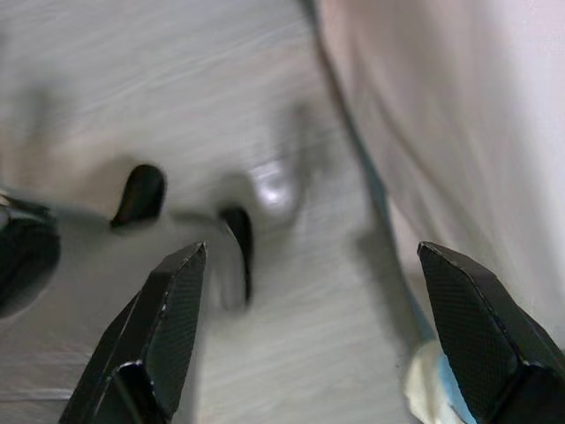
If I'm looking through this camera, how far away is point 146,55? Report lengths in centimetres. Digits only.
57.9
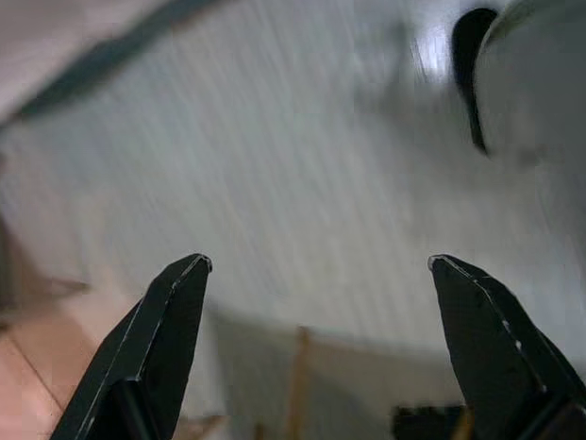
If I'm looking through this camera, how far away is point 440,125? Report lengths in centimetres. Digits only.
56.7
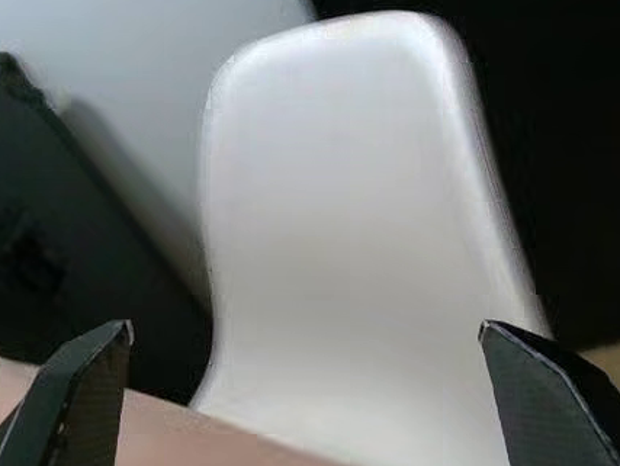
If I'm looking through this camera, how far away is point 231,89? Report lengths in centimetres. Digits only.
54.2
